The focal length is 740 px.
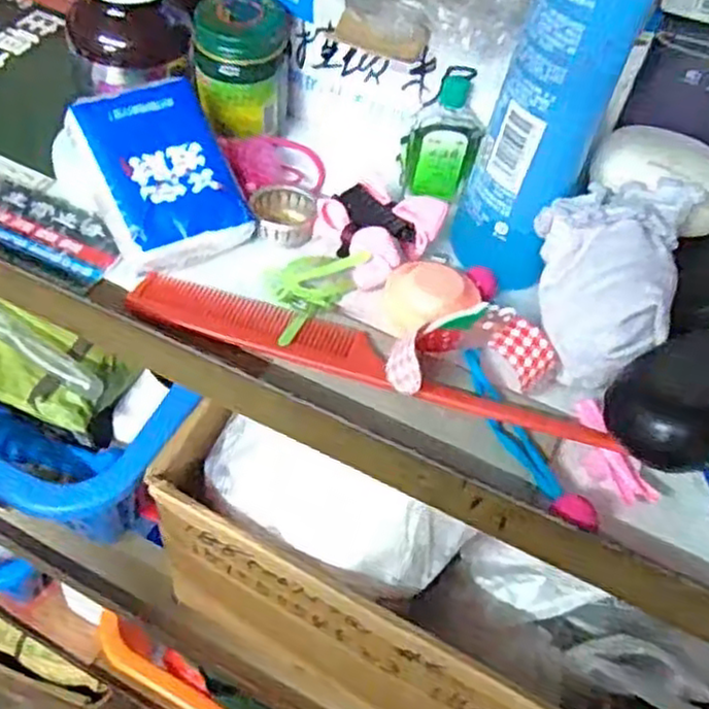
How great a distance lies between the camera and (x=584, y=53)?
9.61 inches

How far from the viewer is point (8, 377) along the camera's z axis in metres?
0.542

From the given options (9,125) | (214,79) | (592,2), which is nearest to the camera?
(592,2)

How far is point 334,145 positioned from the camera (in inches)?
14.72

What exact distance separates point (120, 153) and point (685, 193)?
0.217m

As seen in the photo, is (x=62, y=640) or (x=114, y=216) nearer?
(x=114, y=216)

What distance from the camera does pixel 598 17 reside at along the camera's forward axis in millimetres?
235

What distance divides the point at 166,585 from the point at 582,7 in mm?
530

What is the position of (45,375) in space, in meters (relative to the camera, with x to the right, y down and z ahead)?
(-0.234, 0.016, 0.552)

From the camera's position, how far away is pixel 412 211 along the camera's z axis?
31.8cm

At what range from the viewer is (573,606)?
51.9 centimetres

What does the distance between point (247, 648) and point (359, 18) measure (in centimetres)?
48.3

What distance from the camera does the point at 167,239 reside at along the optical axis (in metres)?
0.292

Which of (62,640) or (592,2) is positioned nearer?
(592,2)

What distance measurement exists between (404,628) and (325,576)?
0.053 metres

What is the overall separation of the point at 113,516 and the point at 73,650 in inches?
19.62

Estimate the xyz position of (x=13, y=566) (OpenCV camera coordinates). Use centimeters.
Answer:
(-39.3, 24.4, 84.8)

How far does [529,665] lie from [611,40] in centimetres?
38.3

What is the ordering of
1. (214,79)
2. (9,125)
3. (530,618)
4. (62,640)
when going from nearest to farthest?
(214,79), (9,125), (530,618), (62,640)

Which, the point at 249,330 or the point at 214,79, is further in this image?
the point at 214,79

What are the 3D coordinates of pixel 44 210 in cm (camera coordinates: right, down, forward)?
(-13.8, -6.4, 32.0)

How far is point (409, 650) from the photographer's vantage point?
0.429m

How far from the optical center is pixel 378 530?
1.499 feet
